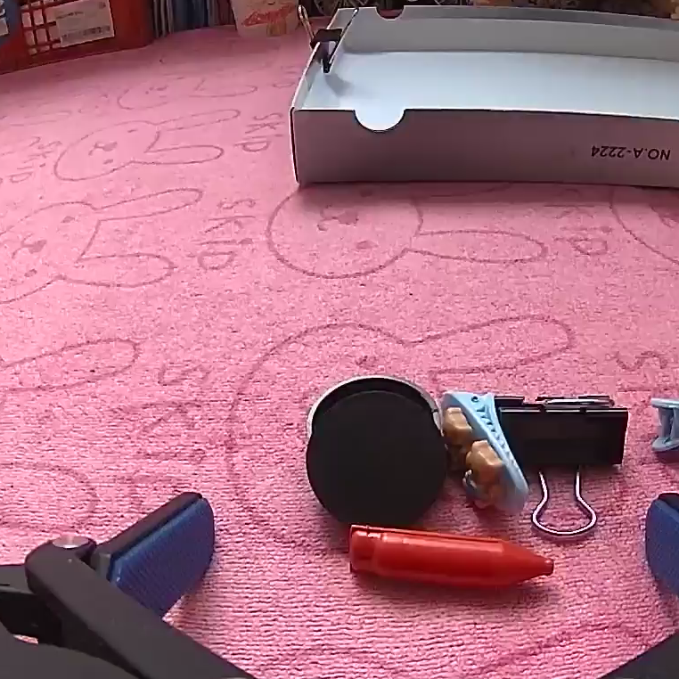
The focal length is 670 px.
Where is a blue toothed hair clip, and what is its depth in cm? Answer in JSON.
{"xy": [483, 459], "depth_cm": 14.7}
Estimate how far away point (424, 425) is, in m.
0.158
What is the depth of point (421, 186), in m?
0.287
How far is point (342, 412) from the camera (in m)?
0.159
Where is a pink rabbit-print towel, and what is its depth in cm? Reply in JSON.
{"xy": [82, 281], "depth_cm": 23.6}
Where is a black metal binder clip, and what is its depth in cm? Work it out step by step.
Position in the image: (563, 437)
Endpoints: (561, 397), (564, 539)
Size in the image = √((564 - 561)² + (539 - 397)²) = 142 px
Physical size ≈ 3.6 cm
Distance = focal length × physical size / size in the image = 670 × 3.6 / 142 = 17.0 cm
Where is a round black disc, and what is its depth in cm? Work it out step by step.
Position in the image: (376, 461)
Endpoints: (305, 451), (448, 451)
Size in the image = 448 - 305 = 143 px
Physical size ≈ 3.4 cm
Distance = focal length × physical size / size in the image = 670 × 3.4 / 143 = 15.9 cm
